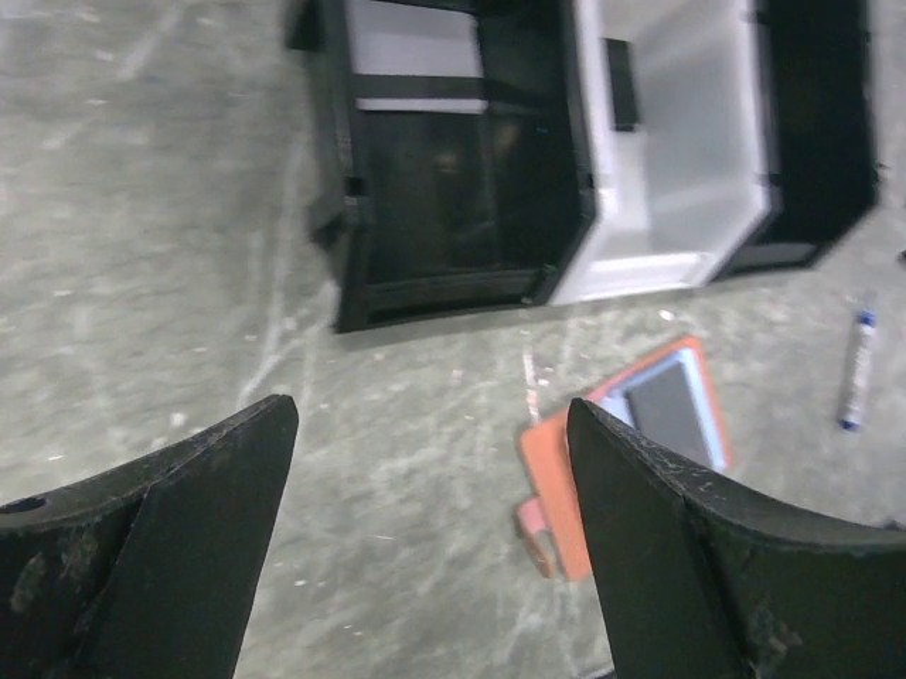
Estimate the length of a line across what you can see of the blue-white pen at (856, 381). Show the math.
Actual size ≈ 12.6 cm
Endpoints: (849, 430), (871, 294)
Size in pixels = √((871 - 849)² + (430 - 294)²) = 138 px
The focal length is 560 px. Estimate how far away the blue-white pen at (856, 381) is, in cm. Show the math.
Distance = focal length × actual size / size in pixels = 560 × 12.6 / 138 = 51.1 cm
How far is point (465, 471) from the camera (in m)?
0.318
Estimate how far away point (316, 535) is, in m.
0.282
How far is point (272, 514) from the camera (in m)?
0.131
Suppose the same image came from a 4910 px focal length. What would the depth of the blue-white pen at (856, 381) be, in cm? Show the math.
Distance = focal length × actual size / size in pixels = 4910 × 12.6 / 138 = 448.3 cm
